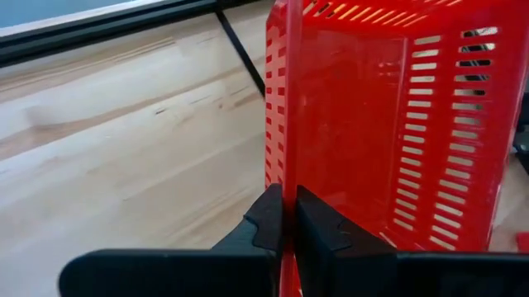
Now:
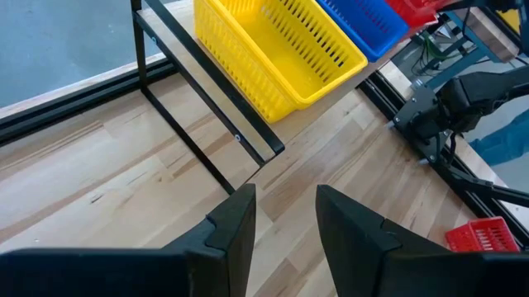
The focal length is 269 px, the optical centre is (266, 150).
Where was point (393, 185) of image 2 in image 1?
hidden
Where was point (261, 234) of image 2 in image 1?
hidden
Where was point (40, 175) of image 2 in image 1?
[115, 78]
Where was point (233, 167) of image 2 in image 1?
hidden
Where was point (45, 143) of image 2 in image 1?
[123, 49]
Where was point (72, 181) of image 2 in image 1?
[142, 90]
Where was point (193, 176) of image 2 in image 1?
[251, 109]
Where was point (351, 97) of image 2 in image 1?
hidden
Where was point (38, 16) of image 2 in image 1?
out of view
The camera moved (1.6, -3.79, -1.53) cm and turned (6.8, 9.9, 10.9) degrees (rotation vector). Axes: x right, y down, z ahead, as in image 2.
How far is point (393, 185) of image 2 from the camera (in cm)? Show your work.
Same point in image 1: hidden, so can't triangulate
Depth ≈ 51.8 cm
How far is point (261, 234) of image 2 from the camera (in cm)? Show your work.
Same point in image 1: hidden, so can't triangulate
Depth ≈ 37.2 cm
